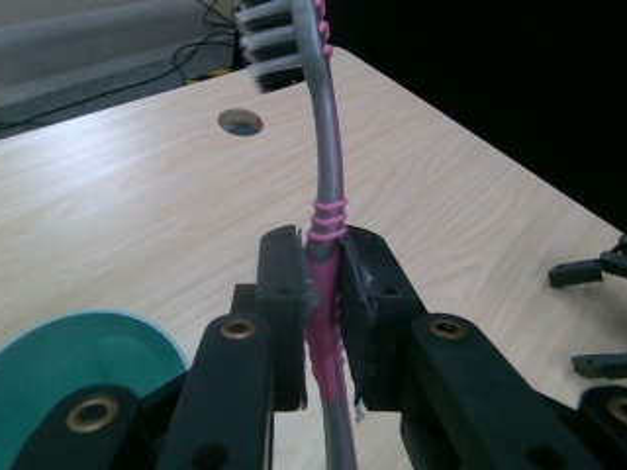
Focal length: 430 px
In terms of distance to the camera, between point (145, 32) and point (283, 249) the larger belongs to point (145, 32).
